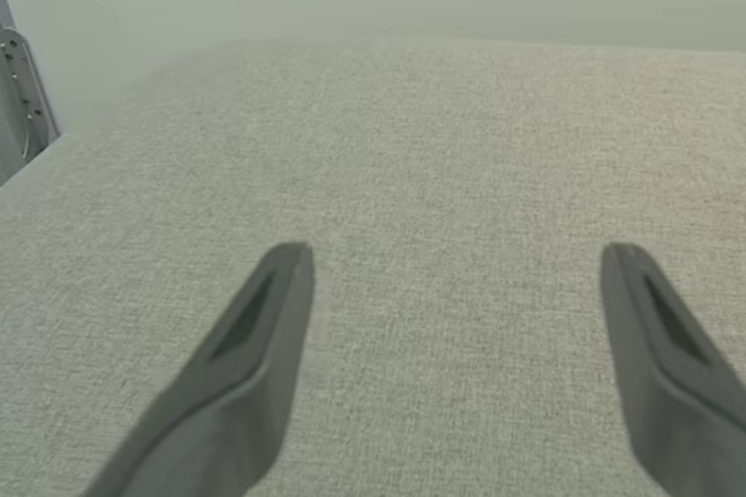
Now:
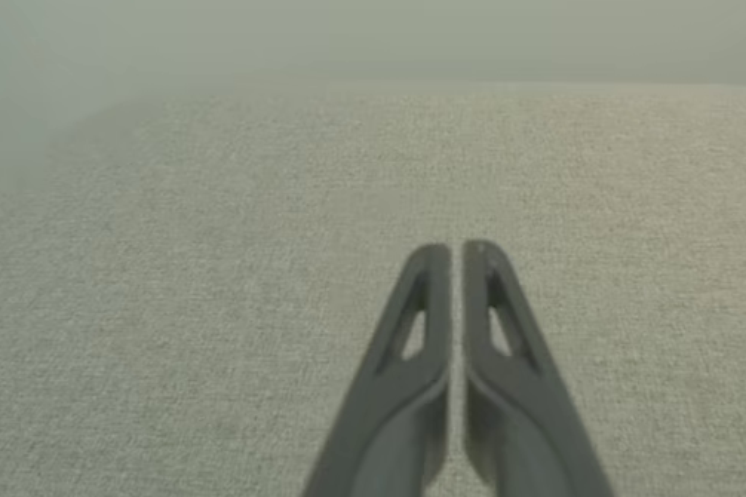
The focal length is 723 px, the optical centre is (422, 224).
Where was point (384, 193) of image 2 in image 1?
[469, 153]
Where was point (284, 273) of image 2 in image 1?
[368, 228]
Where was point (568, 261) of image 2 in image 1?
[662, 232]
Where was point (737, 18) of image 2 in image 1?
out of view
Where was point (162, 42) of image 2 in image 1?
out of view
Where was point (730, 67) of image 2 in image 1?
out of view
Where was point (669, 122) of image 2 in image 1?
out of view
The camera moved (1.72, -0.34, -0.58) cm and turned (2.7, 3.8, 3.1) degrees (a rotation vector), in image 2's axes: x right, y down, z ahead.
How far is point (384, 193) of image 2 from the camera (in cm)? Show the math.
In image 1: (469, 153)
Lens distortion: small
Without the rotation = (469, 153) rotated by (-2.7, -3.8, -3.1) degrees = (418, 186)
Disparity in x = 418 − 384 = 34 px
Pixels from centre = 418 − 422 = -4 px
Depth = (focal length × move right − pixels from centre × move ahead) ÷ disparity = (723 × 1.72 − (-4) × (-0.58)) ÷ 34 = (1243.56 − 2.32) ÷ 34 = 1241.24 ÷ 34 = 36.5 cm
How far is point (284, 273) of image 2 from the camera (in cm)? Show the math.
In image 1: (368, 228)
Lens distortion: small
Without the rotation = (368, 228) rotated by (-2.7, -3.8, -3.1) degrees = (321, 267)
Disparity in x = 321 − 284 = 37 px
Pixels from centre = 321 − 422 = -101 px
Depth = (focal length × move right − pixels from centre × move ahead) ÷ disparity = (723 × 1.72 − (-101) × (-0.58)) ÷ 37 = (1243.56 − 58.58) ÷ 37 = 1184.98 ÷ 37 = 32.0 cm
